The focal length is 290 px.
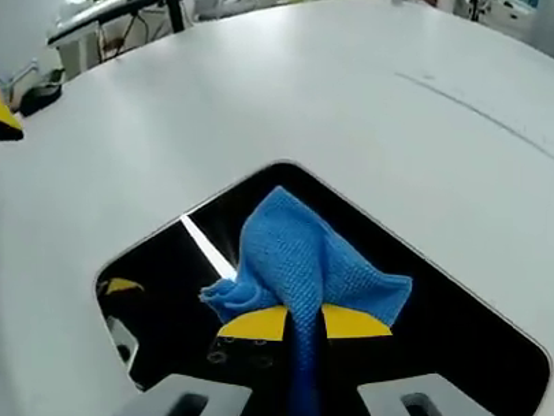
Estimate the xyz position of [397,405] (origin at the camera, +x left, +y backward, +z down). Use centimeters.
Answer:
(-2.7, -5.1, 4.7)

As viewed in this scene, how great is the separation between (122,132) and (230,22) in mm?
420

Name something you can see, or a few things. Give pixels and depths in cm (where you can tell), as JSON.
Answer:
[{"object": "mirror", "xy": [437, 323]}, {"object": "cloth", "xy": [307, 267], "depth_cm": 12.1}]

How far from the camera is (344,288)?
4.63 inches

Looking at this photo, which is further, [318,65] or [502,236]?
[318,65]

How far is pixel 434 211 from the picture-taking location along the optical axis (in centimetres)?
17.2

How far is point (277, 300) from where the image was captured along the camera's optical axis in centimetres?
11.9

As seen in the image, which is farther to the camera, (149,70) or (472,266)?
(149,70)

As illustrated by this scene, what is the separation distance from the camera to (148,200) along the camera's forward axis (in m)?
0.198

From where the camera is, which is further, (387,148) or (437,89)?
(437,89)

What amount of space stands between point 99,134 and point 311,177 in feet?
0.782

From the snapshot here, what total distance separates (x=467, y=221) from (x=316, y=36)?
39.4 cm

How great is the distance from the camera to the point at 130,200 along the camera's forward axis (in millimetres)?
199

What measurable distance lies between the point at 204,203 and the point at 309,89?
0.177 m

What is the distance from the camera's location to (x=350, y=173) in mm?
201

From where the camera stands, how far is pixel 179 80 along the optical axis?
33.4 cm

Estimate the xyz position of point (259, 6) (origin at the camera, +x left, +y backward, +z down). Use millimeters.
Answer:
(282, -3357, -2835)

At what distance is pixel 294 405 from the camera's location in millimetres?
95
